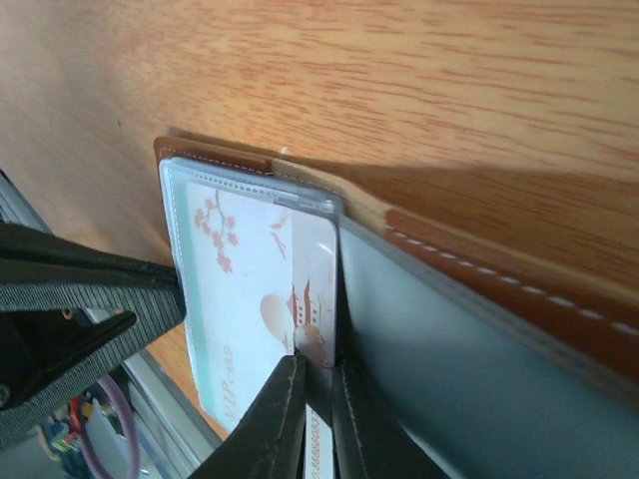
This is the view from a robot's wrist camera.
Find the distance between pixel (345,372) and the camera.

8.0 cm

does pixel (17,330) sit further than 7.4 cm away from the lens
Reply YES or NO.

YES

What's the depth to pixel (502,207)?

6.2 cm

Camera-to-pixel (603,454) range?

5.6 cm

What depth would a depth sensor at the camera report for pixel (375,212)?

7.7 cm

What's the distance from my viewpoint to pixel (127,200)?

17.9 cm

Find out if pixel (469,25) is farther than 2.6 cm from the camera
Reply YES or NO.

YES

